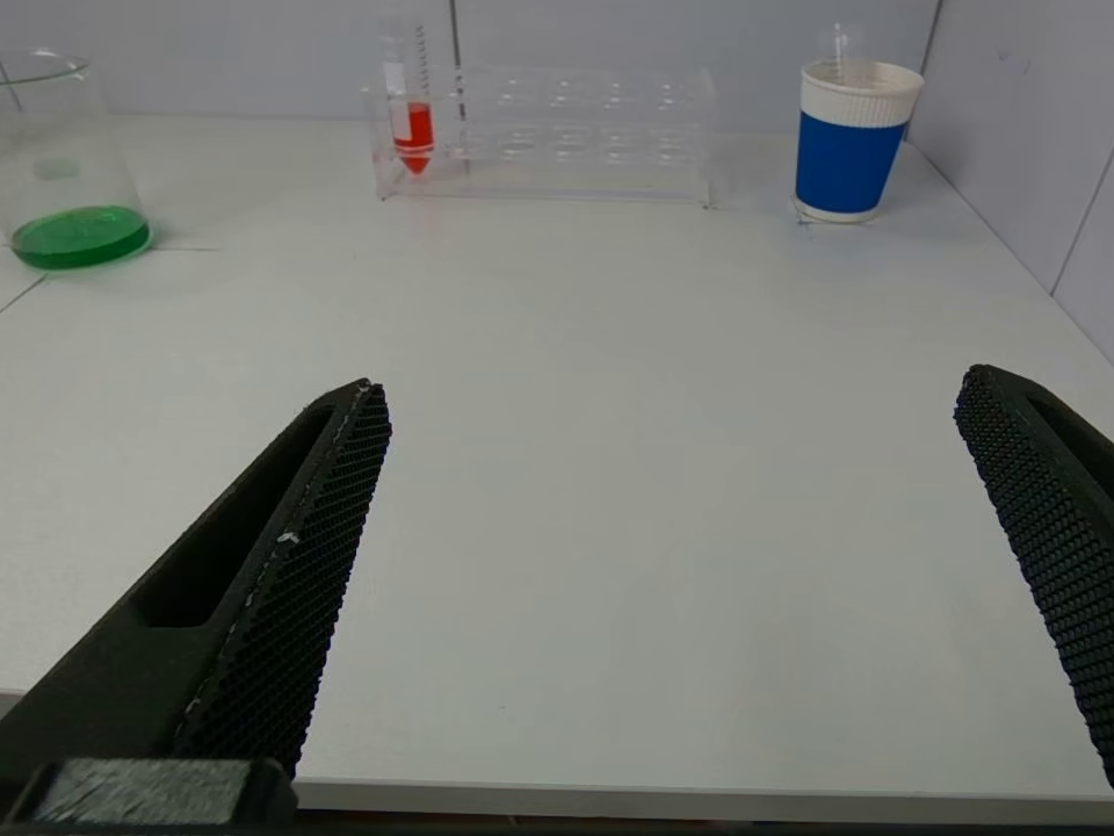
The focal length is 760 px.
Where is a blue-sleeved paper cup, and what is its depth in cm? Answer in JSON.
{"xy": [854, 117], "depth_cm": 47.0}
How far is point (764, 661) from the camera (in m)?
0.250
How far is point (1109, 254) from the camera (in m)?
0.402
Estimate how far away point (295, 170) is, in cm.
57.6
